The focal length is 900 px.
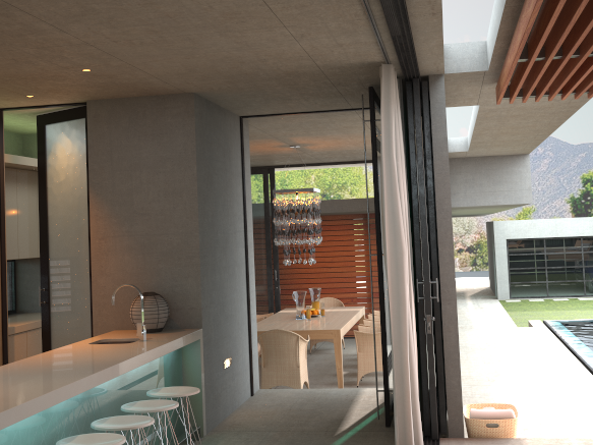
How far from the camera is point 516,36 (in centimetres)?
560

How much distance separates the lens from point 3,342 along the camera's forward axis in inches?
322

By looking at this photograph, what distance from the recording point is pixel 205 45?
5.88 m

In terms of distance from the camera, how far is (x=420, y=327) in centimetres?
744

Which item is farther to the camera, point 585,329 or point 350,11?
point 585,329

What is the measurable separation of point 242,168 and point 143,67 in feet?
10.1

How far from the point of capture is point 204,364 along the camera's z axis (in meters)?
7.82

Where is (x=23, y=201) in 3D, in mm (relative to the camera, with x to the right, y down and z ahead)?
(-2891, -226, 9448)

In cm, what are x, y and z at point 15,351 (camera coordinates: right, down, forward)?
(-272, 125, 870)

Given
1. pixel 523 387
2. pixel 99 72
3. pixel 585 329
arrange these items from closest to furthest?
pixel 99 72 < pixel 523 387 < pixel 585 329

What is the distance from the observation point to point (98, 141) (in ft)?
26.1

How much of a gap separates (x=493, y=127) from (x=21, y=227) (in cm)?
617

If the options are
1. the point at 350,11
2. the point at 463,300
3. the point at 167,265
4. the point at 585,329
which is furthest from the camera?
the point at 463,300

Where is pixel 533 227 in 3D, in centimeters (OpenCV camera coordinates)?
(834, 16, 3203)

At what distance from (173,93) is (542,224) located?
1027 inches

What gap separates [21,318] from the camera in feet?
31.4

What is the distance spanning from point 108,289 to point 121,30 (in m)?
3.20

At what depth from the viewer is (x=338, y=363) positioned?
11263 mm

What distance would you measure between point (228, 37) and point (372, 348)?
6.59 metres

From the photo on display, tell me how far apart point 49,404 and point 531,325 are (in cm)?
1455

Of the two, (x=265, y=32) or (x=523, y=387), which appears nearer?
(x=265, y=32)

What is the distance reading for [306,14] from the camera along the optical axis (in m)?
5.17

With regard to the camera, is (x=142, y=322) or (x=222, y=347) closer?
(x=142, y=322)
